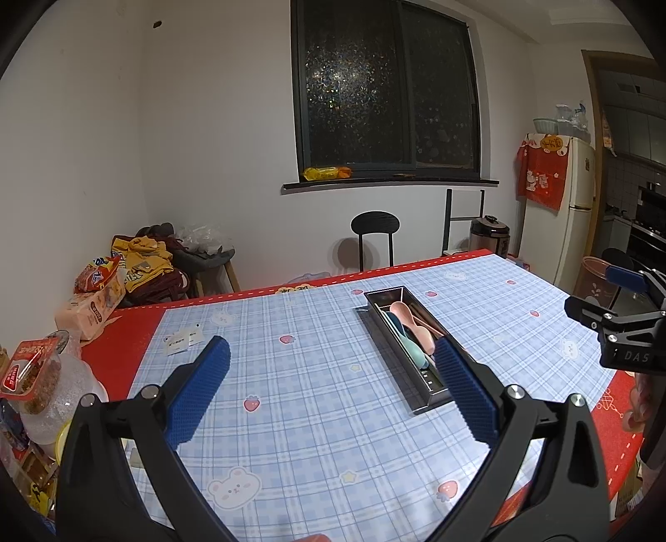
Going straight from the spot at pixel (341, 209) to the narrow metal utensil tray seen at (389, 338) covers 105.3 cm.
Looking through the camera, the spot at pixel (307, 403) is about 32.9 cm away.
Checking the spot at pixel (389, 302) against the pink spoon seen at (410, 319), the farther from the camera turns out to be the spot at pixel (389, 302).
